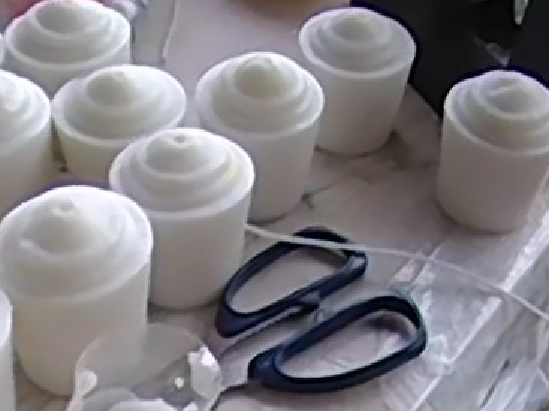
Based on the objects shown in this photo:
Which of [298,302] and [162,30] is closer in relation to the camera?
[298,302]

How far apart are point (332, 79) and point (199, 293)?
123mm

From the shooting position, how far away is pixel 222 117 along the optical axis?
1.478 feet

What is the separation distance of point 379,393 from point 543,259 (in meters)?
0.120

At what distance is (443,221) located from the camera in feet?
1.601

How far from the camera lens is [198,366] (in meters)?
0.343

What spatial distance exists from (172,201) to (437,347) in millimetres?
127

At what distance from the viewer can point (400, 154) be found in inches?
20.55

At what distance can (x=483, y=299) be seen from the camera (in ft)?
1.476

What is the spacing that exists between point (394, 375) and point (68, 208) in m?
0.149

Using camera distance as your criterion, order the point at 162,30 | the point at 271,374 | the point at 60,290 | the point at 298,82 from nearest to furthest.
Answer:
the point at 60,290 < the point at 271,374 < the point at 298,82 < the point at 162,30

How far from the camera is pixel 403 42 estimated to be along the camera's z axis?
1.645 feet

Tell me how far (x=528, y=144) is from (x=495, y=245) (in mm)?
66

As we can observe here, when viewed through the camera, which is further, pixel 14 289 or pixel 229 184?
pixel 229 184

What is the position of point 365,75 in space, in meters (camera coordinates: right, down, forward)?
(0.044, -0.062, 0.483)

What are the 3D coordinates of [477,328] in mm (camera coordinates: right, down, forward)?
(89, 53, 440)

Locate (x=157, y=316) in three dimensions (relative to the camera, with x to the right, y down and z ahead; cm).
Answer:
(-4.9, 4.7, 43.9)

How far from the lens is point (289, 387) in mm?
408

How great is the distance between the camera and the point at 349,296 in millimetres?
444

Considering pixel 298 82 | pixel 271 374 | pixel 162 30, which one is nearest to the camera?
pixel 271 374

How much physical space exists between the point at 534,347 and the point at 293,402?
0.180m

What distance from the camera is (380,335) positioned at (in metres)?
0.432

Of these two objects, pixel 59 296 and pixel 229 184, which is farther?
pixel 229 184
